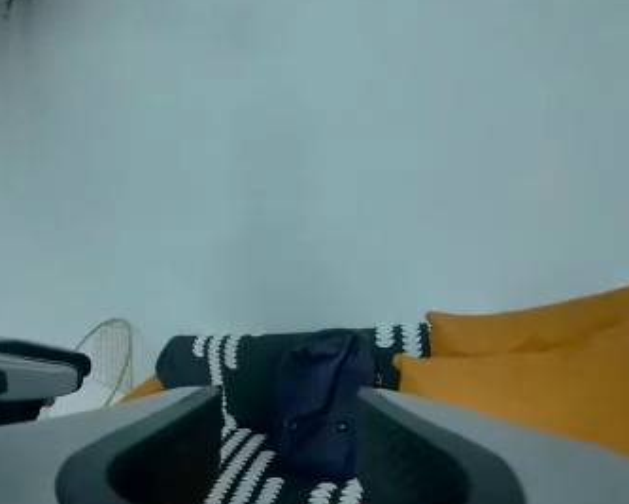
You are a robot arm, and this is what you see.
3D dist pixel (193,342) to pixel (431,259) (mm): 901
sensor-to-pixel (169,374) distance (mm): 1027
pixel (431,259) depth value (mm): 787
